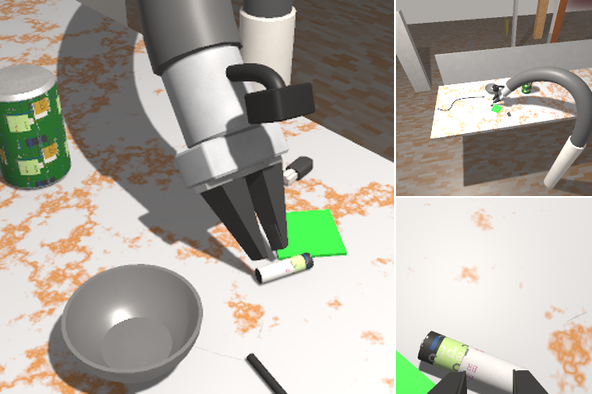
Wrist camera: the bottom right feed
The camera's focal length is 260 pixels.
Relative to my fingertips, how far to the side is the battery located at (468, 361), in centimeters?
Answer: 1.0 cm left
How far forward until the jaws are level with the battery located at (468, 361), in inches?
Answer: 0.4 in
